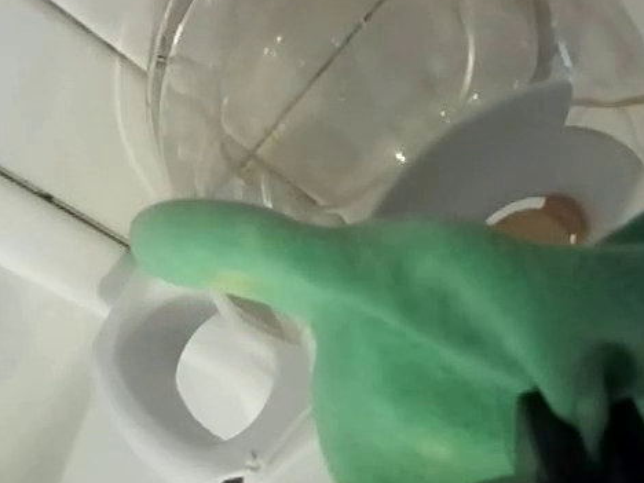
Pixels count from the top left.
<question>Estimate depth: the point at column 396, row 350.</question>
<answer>Depth: 17.0 cm.</answer>
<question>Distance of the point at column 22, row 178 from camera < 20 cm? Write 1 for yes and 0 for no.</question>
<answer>0</answer>
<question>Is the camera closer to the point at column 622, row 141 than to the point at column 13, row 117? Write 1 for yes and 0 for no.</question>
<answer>1</answer>
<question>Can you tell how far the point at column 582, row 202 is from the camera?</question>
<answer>It's 26.7 cm away.</answer>
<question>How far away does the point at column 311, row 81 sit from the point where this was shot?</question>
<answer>Somewhere near 37.3 cm.</answer>
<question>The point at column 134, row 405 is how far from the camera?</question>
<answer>Approximately 31.5 cm.</answer>
